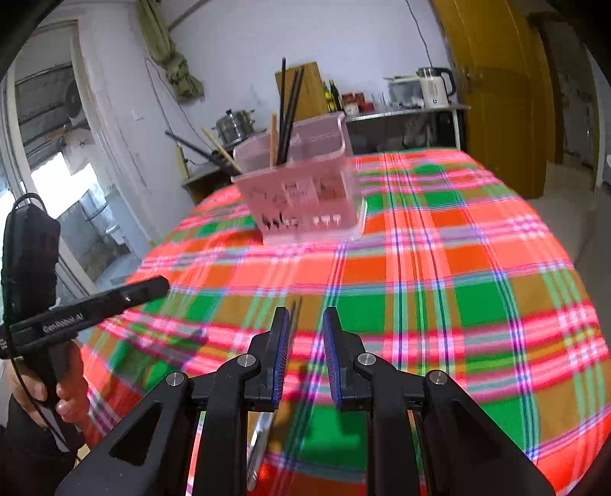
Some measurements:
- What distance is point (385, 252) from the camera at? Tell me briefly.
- 246 mm, roughly.
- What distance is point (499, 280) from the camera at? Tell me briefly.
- 157 mm, roughly.
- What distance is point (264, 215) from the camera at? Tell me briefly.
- 309 mm, roughly.
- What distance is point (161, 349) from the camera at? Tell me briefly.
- 232 mm, roughly.
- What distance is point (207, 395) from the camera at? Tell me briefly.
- 64 mm, roughly.
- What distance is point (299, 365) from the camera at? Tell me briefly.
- 176 mm, roughly.
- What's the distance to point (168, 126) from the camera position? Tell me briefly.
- Somewhere near 1217 mm.
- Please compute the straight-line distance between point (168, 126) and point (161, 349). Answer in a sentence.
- They're about 1575 mm apart.
